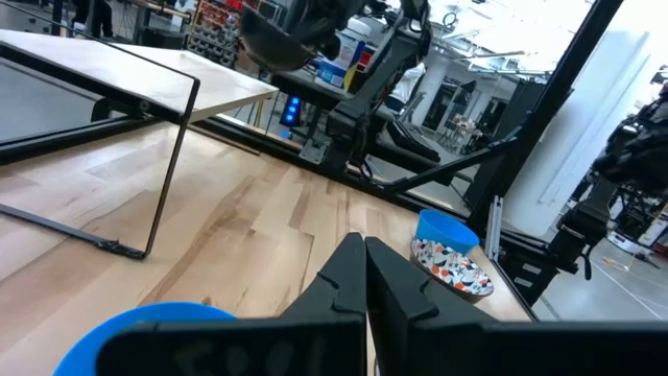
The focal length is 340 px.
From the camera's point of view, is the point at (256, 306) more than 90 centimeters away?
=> Nope.
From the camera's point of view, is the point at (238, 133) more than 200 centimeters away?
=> Nope.
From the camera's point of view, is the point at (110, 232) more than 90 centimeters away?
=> Nope.
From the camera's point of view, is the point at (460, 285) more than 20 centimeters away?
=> Yep.
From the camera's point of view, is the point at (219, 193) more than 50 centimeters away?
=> Yep.
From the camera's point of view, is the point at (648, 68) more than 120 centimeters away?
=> Yep.
